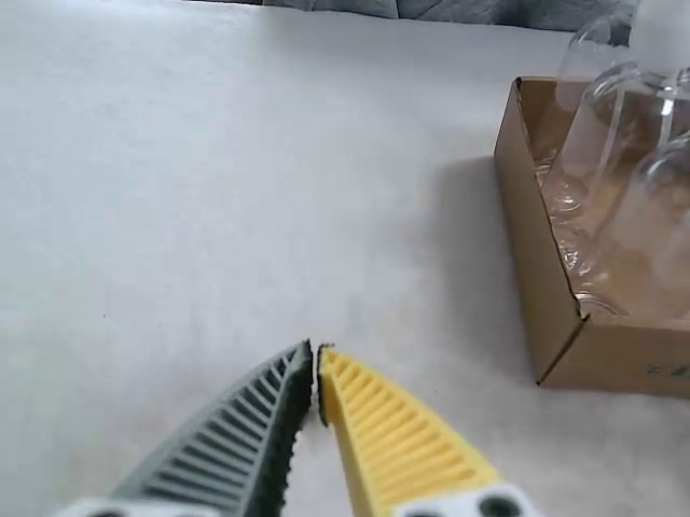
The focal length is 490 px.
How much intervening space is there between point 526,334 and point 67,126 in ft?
1.097

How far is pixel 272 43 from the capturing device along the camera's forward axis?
1.399 feet

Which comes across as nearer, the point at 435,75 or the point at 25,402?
the point at 25,402

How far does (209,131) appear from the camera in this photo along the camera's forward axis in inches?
13.67

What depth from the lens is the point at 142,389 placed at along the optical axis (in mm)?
222

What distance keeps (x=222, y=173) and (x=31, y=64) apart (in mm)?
224

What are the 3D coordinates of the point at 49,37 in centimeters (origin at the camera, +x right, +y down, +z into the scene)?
(-26.3, -19.9, 43.0)

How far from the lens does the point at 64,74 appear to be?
390mm

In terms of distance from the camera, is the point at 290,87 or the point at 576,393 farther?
the point at 290,87

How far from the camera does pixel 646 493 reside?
195mm

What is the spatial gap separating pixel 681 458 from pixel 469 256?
0.133m

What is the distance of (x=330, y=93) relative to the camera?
0.382 m

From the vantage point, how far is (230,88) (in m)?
0.382

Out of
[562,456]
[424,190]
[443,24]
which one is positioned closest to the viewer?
[562,456]

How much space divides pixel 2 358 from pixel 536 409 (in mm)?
250

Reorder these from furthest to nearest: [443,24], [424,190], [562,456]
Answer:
[443,24], [424,190], [562,456]

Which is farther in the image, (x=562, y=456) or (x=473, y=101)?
(x=473, y=101)

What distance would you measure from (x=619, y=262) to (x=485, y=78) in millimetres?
210

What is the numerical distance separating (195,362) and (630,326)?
0.185 m

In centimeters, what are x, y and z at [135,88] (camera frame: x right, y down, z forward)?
(-16.3, -13.4, 37.8)

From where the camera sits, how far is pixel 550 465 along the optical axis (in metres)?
0.202

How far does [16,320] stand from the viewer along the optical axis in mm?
246

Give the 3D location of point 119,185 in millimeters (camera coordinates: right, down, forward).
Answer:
(-144, -48, 310)
